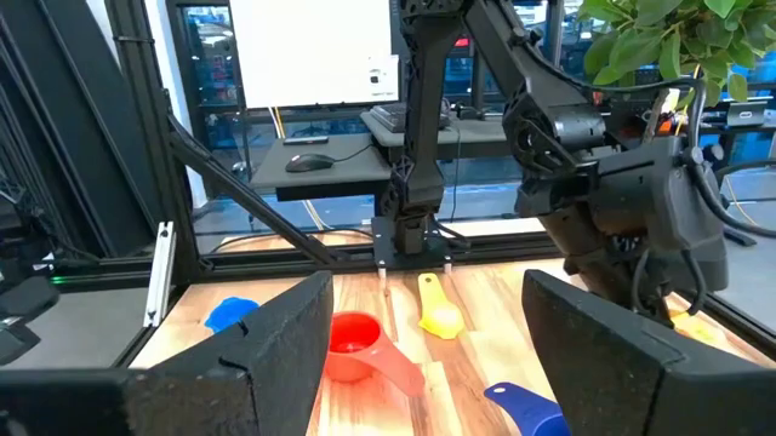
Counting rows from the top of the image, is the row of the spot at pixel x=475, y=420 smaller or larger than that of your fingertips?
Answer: larger
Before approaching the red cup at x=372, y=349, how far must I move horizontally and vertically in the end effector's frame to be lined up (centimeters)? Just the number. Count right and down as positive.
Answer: (-3.4, 21.1)
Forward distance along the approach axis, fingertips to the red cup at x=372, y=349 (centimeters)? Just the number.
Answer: 23.2
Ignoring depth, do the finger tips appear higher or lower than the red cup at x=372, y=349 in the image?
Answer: higher
